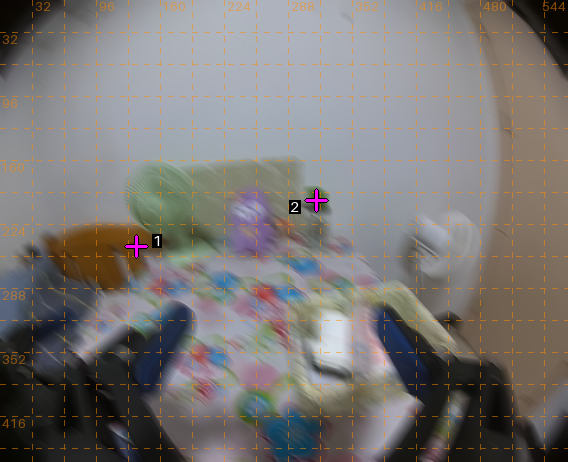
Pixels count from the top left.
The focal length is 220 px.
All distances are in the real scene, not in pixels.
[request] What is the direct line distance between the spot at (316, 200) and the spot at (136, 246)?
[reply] about 0.749 metres
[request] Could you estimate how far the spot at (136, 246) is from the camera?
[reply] about 0.781 metres
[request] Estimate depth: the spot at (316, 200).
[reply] about 0.636 metres
